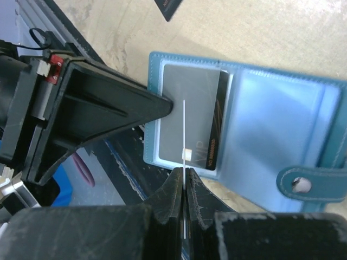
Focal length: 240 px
Prompt: distance camera the black card at column 195, row 124
Report lengths in inches.
Response: 7.7 inches

Prompt: distance camera the teal card holder at column 284, row 103
Report lengths in inches.
Response: 5.9 inches

Prompt: distance camera the point at column 43, row 77
Report lengths in inches.
Response: 6.6 inches

Prompt: distance camera the point at column 163, row 248
Report lengths in inches.
Response: 1.9 inches

Prompt: distance camera the point at column 176, row 76
Report lengths in inches.
Response: 7.5 inches

